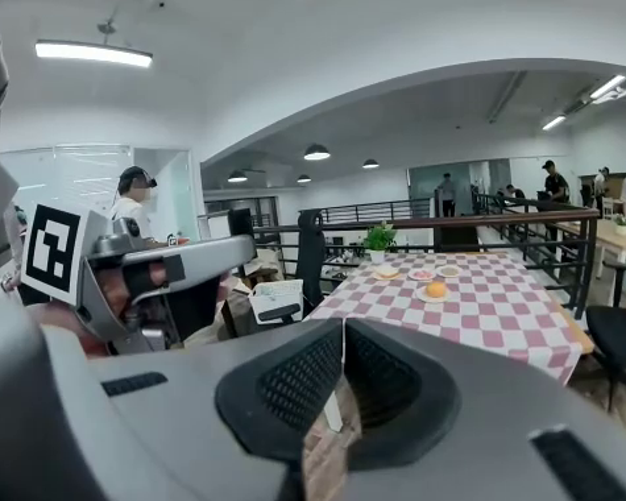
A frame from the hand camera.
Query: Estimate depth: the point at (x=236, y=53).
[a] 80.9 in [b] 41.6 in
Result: a
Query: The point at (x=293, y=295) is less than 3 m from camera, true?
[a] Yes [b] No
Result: a
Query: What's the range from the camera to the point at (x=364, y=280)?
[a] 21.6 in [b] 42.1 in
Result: b
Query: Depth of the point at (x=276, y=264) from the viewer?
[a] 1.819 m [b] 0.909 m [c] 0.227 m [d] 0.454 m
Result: a
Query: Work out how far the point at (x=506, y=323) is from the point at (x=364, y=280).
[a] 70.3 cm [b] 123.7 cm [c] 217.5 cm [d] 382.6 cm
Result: a
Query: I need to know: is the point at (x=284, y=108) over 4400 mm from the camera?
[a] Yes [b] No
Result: b
